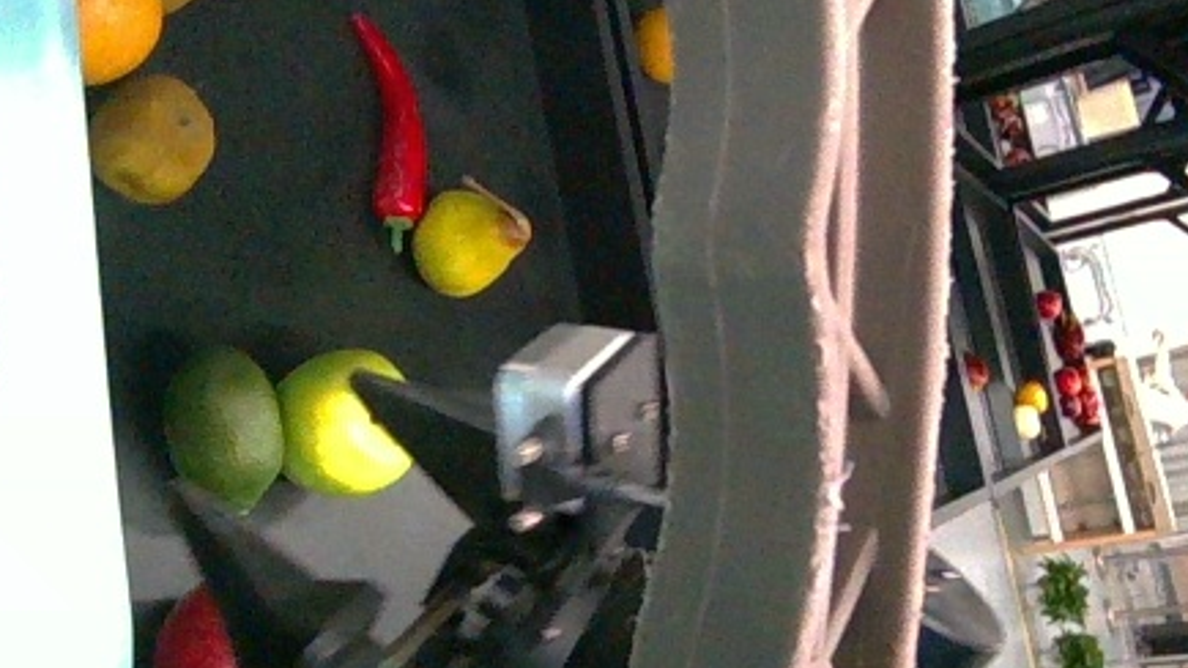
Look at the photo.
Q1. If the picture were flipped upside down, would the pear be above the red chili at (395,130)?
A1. yes

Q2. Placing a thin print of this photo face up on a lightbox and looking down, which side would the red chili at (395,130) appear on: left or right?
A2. left

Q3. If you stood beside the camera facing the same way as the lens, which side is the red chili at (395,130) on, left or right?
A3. left

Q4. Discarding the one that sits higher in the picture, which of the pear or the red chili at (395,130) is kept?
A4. the pear

